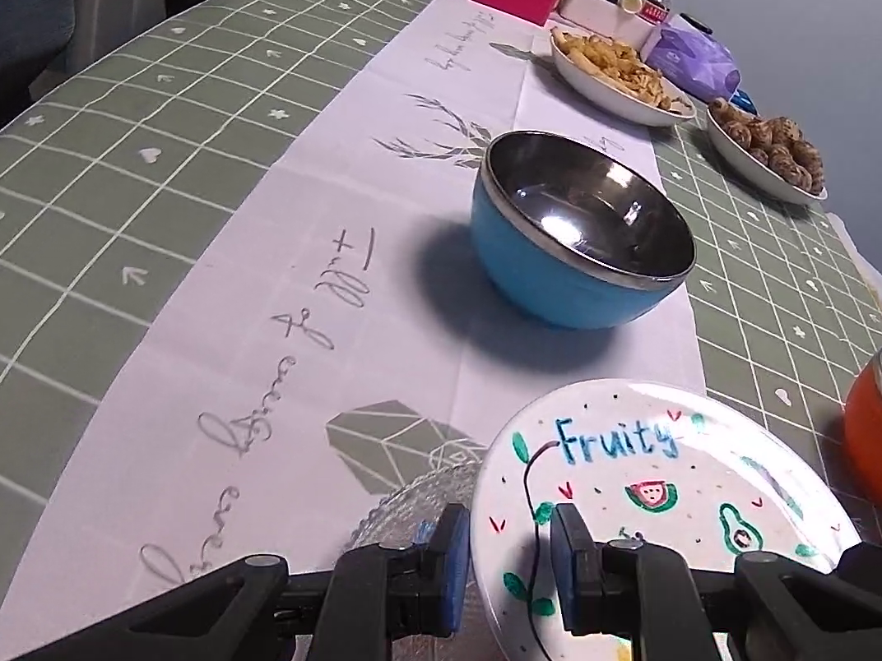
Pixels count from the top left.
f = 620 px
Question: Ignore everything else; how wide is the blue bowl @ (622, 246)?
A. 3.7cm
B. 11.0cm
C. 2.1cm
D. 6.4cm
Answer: B.

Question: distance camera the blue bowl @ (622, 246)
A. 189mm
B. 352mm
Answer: B.

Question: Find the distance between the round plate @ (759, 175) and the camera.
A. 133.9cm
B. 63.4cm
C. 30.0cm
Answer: B.

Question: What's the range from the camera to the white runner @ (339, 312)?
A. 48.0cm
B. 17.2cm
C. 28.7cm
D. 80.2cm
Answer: C.

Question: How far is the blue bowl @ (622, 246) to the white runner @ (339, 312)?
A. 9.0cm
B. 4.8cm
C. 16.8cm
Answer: C.

